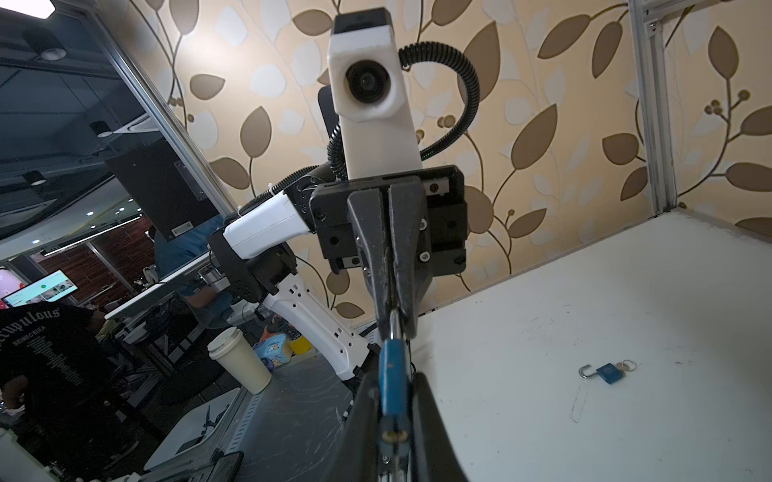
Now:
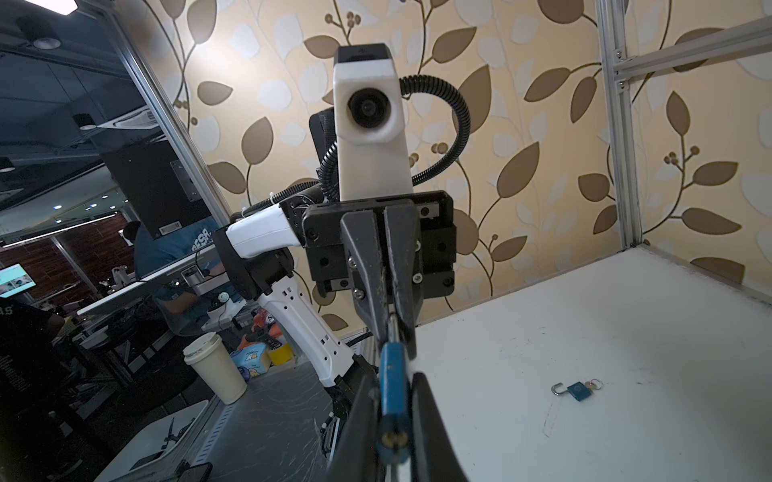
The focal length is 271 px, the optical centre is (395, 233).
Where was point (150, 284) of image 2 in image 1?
[170, 285]
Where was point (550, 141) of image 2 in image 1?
[569, 102]
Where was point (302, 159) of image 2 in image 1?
[302, 147]
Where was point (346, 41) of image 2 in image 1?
[337, 12]
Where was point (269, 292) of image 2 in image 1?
[275, 291]
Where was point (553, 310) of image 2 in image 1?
[577, 286]
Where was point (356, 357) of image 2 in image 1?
[371, 346]
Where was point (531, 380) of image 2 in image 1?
[557, 363]
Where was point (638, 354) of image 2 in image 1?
[676, 331]
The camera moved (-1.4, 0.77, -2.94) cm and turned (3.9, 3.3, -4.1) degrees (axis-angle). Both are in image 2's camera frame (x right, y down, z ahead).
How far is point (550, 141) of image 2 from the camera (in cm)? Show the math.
In image 1: (569, 102)
Lens distortion: small
With the camera's turn undone = (569, 102) rotated by (-3.9, -3.3, 4.1) degrees = (551, 139)
Parallax in y = 139 - 141 = -2 px, too small to triangulate
Depth by eye: about 70.0 cm
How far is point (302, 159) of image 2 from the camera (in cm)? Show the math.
In image 1: (302, 147)
Lens distortion: small
With the camera's turn undone = (302, 147) rotated by (-3.9, -3.3, 4.1) degrees = (292, 158)
Parallax in x = 292 - 302 = -10 px
Pixels from centre = 292 - 395 = -103 px
Depth = (focal length * move right - pixels from centre * move ahead) / parallax = (271 * (-1.4) - (-103) * (-2.94)) / (-10) = (-379.4 - 302.82) / (-10) = -682.22 / (-10) = 68.2 cm
